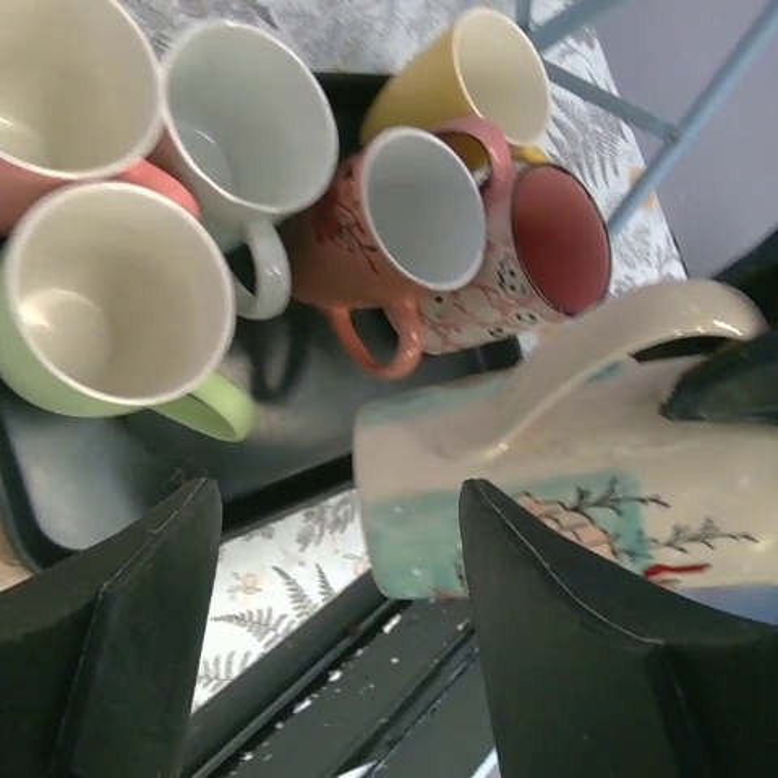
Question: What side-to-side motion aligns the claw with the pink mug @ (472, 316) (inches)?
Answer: right by 2.7

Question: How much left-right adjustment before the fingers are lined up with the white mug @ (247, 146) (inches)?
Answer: left by 2.2

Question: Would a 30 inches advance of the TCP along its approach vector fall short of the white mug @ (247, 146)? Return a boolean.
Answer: False

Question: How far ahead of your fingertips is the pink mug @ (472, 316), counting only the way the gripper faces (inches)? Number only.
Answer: 8.2

